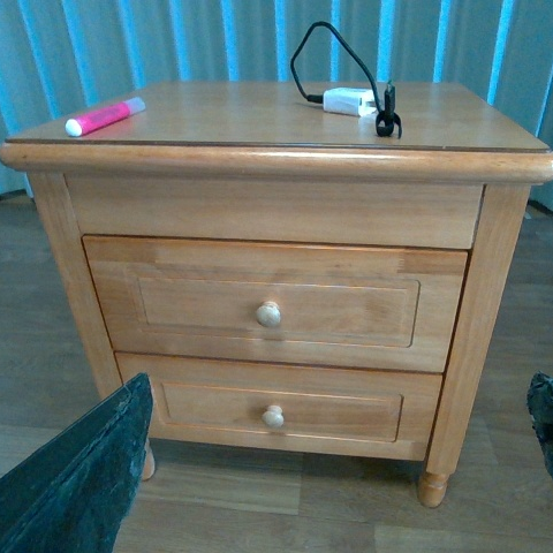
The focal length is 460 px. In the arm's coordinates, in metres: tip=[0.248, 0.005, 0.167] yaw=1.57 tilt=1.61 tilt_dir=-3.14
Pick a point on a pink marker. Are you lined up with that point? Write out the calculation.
Pink marker: at (105, 115)
Going straight down, the gripper lands: below the picture
Offset right in the picture ≈ -0.195 m
Offset up in the picture ≈ 0.391 m
Picture right, in the arm's axes = (cos(yaw), sin(yaw)) = (cos(1.57), sin(1.57)) = (0.001, 1.000)
Picture up, in the arm's axes = (-sin(yaw), cos(yaw)) = (-1.000, 0.001)
Move = offset right × picture right + offset up × picture up = -0.195 × (0.001, 1.000) + 0.391 × (-1.000, 0.001) = (-0.391, -0.195) m
New position = tip + move = (0.248, 0.005) + (-0.391, -0.195) = (-0.143, -0.190) m
Distance to move = √((-0.391)² + (-0.195)²) = 0.437 m
Lined up (within 0.02 m)? 0.437 ≥ 0.02, so no
